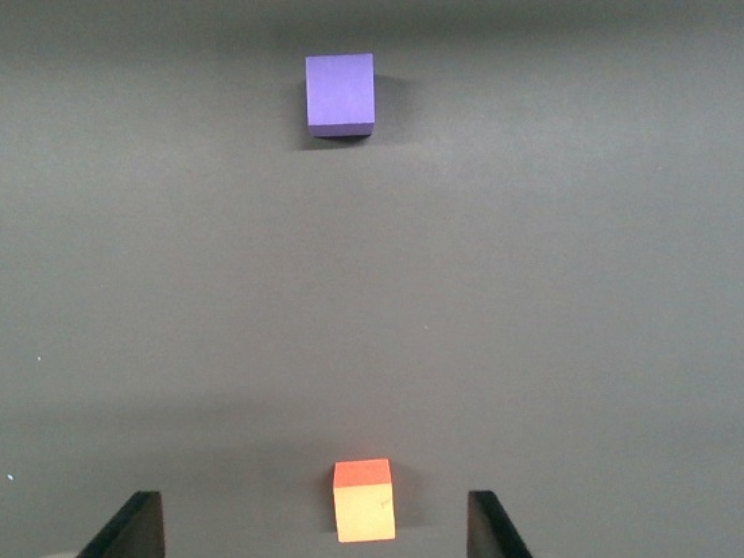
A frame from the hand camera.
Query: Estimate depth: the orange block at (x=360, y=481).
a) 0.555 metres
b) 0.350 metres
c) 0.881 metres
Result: a)
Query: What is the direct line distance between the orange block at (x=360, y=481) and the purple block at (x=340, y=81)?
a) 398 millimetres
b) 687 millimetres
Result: a)
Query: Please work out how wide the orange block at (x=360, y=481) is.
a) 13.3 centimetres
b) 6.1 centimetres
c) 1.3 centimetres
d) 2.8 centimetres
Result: b)
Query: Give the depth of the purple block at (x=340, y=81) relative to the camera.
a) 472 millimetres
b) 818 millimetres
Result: a)
